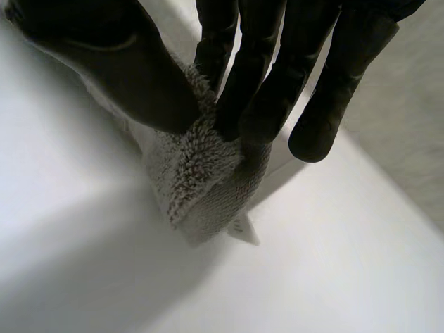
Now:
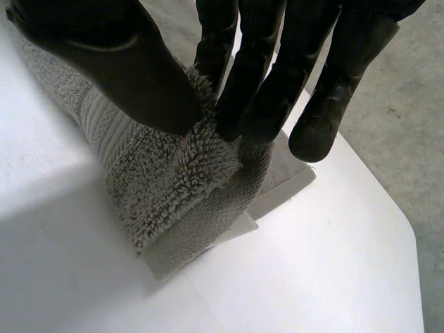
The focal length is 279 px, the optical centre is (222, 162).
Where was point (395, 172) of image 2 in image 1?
out of view
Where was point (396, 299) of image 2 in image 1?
out of view
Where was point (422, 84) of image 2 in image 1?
out of view
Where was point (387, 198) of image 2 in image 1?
[440, 241]
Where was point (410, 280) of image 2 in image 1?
out of view
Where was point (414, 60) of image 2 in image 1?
out of view
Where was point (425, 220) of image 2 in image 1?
out of view
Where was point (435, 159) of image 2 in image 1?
out of view
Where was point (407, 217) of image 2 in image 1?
out of view
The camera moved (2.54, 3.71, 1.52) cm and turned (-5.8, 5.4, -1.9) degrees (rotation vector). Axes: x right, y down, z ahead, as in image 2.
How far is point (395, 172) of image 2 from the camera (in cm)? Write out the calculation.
Same point in image 1: out of view, so can't triangulate
Depth by eye ≈ 59.6 cm
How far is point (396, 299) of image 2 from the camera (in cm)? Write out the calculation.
Same point in image 1: out of view, so can't triangulate
Depth by eye ≈ 37.2 cm
